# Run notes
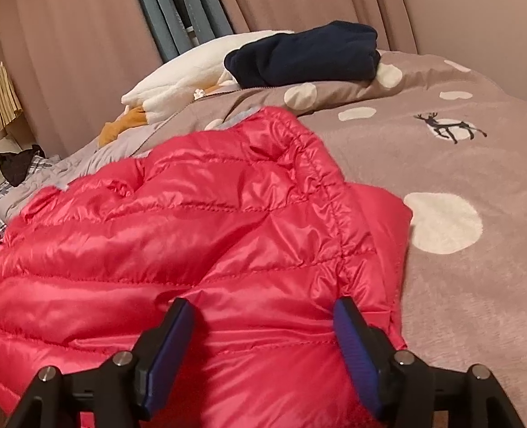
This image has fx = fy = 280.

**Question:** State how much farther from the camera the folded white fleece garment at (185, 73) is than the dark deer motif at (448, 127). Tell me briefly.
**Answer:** 15.4 inches behind.

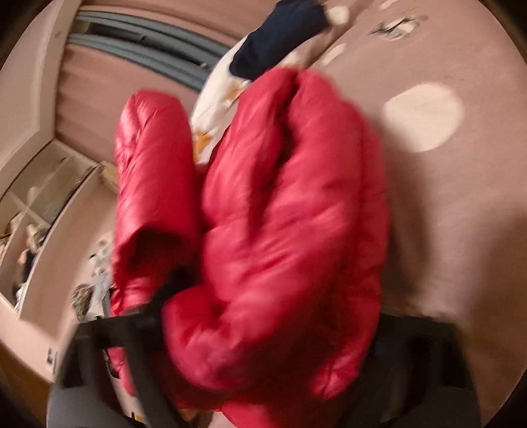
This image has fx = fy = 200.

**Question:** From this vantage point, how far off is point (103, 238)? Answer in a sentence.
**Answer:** I'd estimate 52.5 inches.

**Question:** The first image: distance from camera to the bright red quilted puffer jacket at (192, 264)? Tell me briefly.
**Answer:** About 4.9 inches from the camera.

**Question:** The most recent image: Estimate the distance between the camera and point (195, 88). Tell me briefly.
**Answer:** 45.0 inches, roughly.

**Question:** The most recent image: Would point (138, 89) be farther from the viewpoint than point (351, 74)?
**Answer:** Yes.

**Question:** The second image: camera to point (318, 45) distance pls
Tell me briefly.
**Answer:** About 13.4 inches.

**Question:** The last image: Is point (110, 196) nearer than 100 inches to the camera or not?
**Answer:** Yes.

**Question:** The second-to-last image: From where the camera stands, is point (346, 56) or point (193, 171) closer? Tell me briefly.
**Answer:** Point (193, 171), I think.

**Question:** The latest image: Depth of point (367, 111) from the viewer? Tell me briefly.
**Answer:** Roughly 5.4 inches from the viewpoint.

